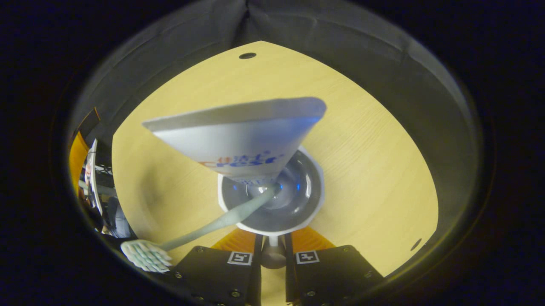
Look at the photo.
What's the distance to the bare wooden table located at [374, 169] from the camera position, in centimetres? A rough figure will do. 18 centimetres
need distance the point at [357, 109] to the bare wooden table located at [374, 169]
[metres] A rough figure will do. 0.14 metres
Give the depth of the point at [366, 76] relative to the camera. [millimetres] 254 millimetres
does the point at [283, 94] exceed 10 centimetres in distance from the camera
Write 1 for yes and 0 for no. 1
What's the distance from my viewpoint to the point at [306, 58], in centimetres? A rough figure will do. 30 centimetres
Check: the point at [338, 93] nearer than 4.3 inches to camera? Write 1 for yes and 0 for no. 0
